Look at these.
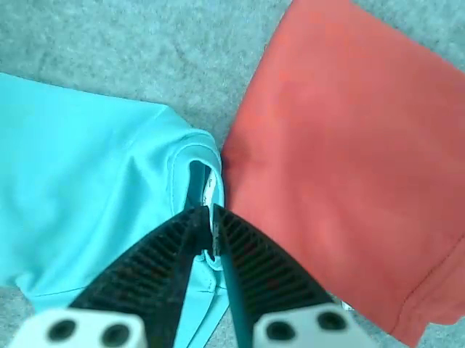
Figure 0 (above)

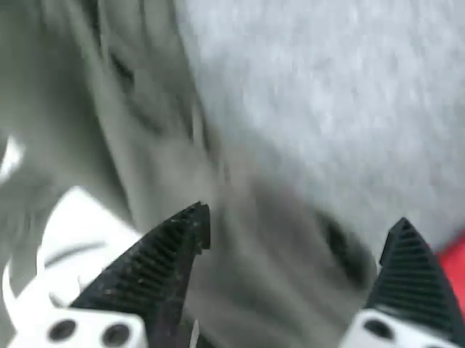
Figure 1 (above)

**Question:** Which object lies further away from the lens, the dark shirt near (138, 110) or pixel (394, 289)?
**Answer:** The dark shirt near (138, 110).

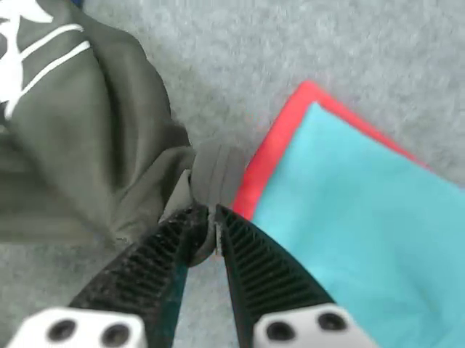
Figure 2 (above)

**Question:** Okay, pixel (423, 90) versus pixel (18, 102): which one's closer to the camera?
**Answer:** Pixel (18, 102).

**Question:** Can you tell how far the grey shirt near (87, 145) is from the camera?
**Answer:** 170 mm.

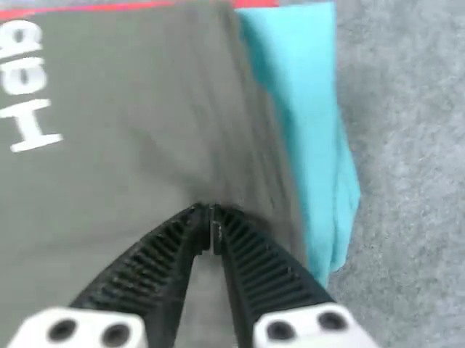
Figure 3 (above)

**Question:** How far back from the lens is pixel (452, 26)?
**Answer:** 189 mm.

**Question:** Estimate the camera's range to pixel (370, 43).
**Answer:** 190 mm.

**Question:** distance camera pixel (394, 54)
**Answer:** 191 mm.

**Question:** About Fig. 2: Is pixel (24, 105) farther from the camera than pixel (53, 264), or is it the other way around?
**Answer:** Pixel (53, 264).

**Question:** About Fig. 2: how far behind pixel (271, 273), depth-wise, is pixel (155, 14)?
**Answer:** 157 mm.

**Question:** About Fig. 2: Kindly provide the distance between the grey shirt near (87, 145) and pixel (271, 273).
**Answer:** 120 mm.

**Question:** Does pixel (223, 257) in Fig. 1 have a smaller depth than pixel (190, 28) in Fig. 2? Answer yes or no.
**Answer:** Yes.

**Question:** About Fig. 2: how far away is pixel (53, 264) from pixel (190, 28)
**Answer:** 213 mm.

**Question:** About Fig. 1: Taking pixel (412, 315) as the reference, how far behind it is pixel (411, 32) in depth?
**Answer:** 70 mm.

